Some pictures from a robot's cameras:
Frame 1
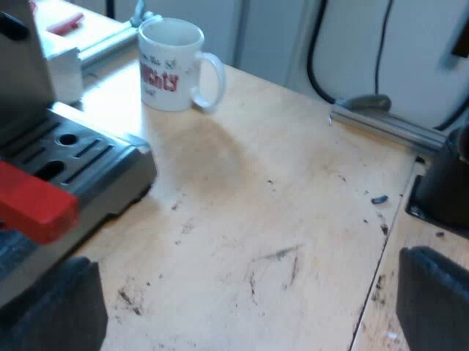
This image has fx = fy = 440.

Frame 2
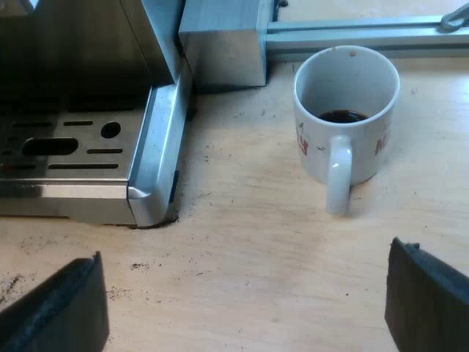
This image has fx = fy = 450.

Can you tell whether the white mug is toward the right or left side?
Right
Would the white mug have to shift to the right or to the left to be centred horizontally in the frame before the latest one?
Right
